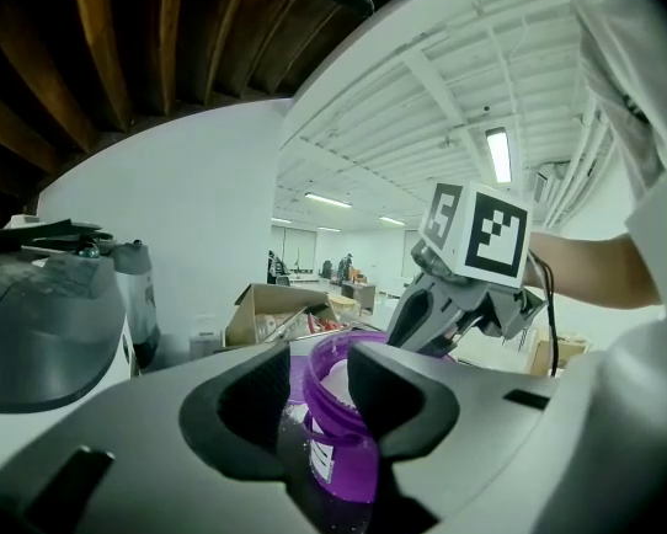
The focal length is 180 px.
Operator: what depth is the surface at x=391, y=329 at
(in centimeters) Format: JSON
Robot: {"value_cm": 21.0}
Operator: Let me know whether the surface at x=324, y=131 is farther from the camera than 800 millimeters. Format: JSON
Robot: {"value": true}
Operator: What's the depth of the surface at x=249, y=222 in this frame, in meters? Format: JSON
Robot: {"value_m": 1.413}
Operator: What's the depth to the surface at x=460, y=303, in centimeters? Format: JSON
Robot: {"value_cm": 13.6}
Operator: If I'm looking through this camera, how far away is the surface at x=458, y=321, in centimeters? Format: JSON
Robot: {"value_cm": 14.4}
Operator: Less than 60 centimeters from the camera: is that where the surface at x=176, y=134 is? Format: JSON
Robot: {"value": false}
